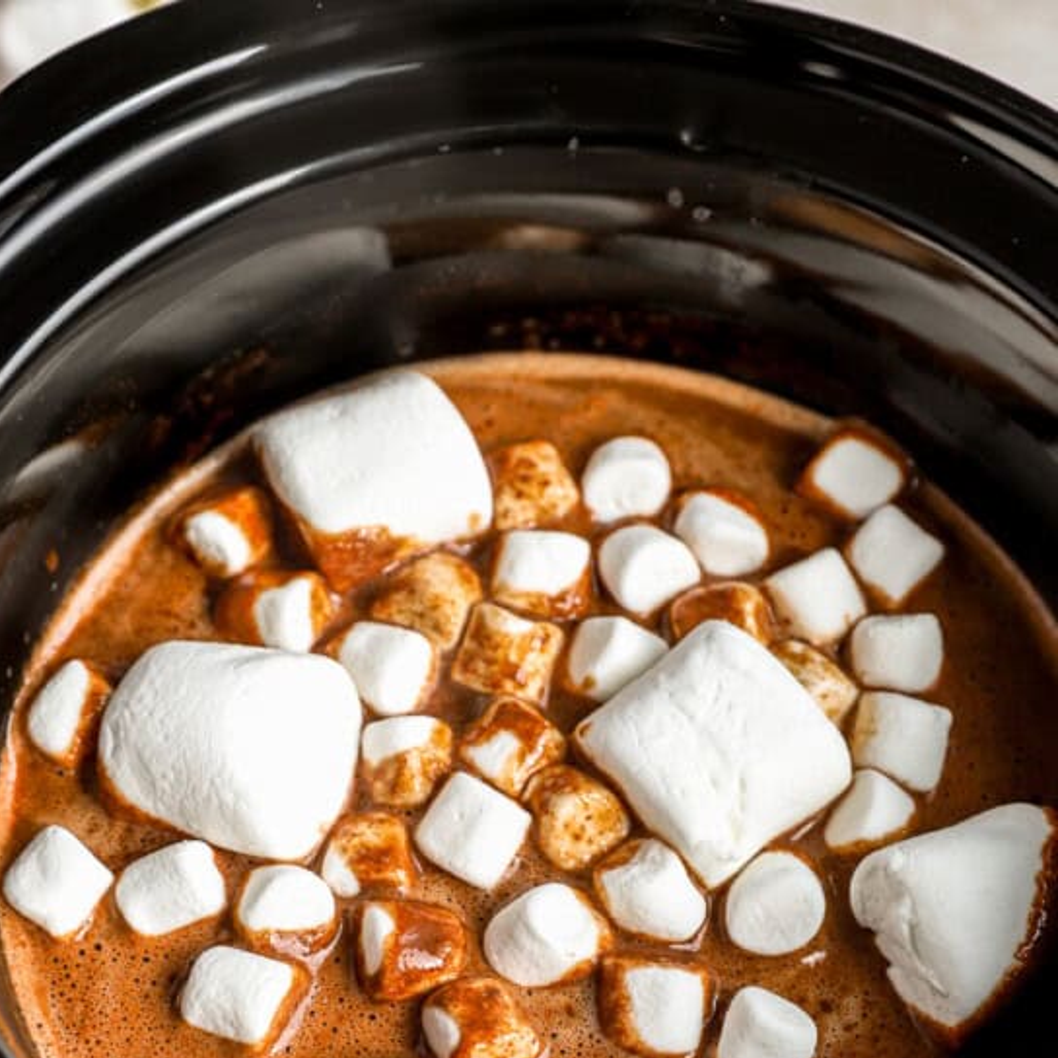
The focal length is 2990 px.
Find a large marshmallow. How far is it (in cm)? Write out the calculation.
Position in the image: (718, 749)
Opposite edges: (607, 703), (831, 800)
Span in the image = √((831 − 607)² + (800 − 703)²) = 244 px
True span ≈ 3.5 cm
Distance = focal length × true span / span in the image = 2990 × 3.5 / 244 = 42.9 cm
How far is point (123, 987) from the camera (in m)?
0.428
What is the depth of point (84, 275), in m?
0.423
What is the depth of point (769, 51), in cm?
43.7
